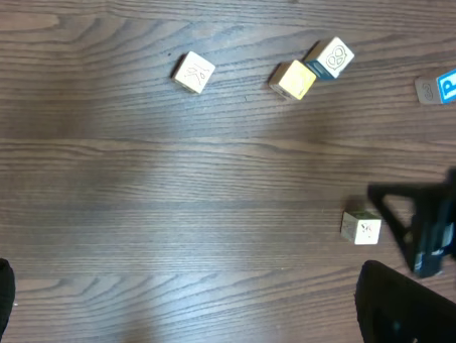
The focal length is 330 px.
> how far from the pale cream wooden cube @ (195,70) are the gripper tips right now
approx. 25.1 cm
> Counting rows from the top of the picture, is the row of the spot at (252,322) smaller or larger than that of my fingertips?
larger
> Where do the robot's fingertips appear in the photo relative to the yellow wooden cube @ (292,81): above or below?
below
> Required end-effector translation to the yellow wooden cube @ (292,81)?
right 11.3 cm, up 0.1 cm and forward 25.9 cm
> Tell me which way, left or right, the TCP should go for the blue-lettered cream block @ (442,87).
right
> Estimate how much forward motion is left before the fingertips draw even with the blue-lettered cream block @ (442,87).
approx. 27.7 cm
